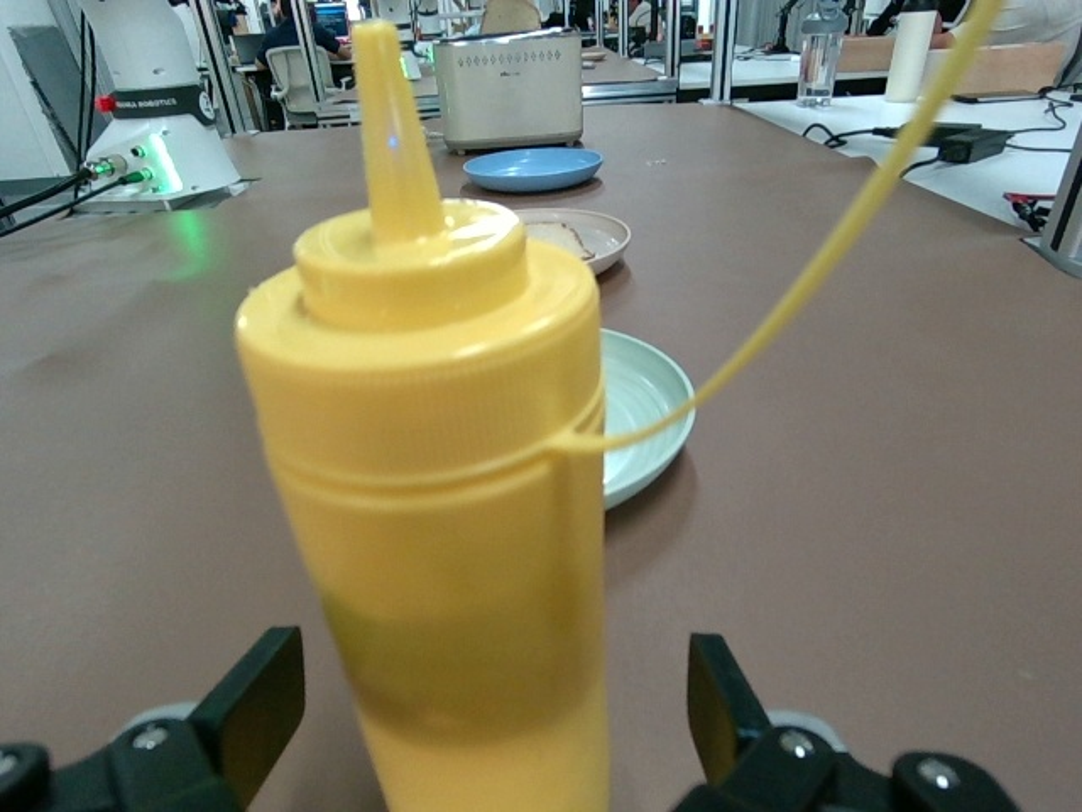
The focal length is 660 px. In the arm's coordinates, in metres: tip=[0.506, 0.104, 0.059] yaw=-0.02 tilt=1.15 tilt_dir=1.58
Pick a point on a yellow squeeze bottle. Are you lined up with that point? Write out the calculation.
Yellow squeeze bottle: pixel (423, 356)
Going straight down, the gripper lands at: (501, 647)
Gap right in the image ~ 0.001 m
Gap up in the image ~ -0.032 m (as if seen from straight overhead; perspective puts the point's pixel above the landing spot)
Image right, in the arm's axes = (cos(yaw), sin(yaw)) = (cos(-0.02), sin(-0.02)) = (1.000, -0.020)
Image up, in the arm's axes = (-sin(yaw), cos(yaw)) = (0.020, 1.000)
Move = gap right * image right + gap up * image up = 0.001 * (1.000, -0.020) + (-0.032) * (0.020, 1.000) = (0.000, -0.032) m
Target = tip + move = (0.506, 0.104) + (0.000, -0.032) = (0.506, 0.072) m
Length of the move = sqrt(0.000**2 + (-0.032)**2) = 0.032 m
Lined up (within 0.02 m)? 0.032 >= 0.02, so no
